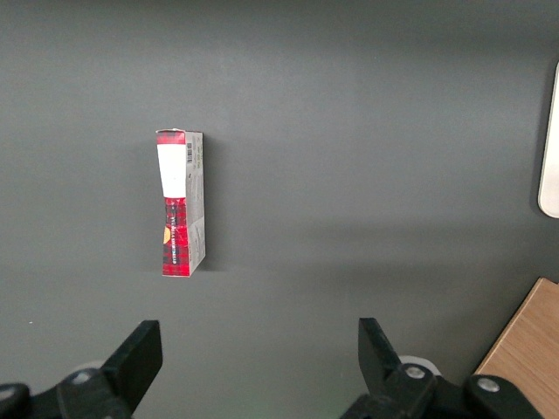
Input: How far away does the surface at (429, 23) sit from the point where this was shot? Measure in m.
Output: 0.489m
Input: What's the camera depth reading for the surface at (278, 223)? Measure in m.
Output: 0.558m
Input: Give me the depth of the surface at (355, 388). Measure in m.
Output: 0.643m
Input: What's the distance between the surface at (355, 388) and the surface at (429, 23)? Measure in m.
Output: 0.636m
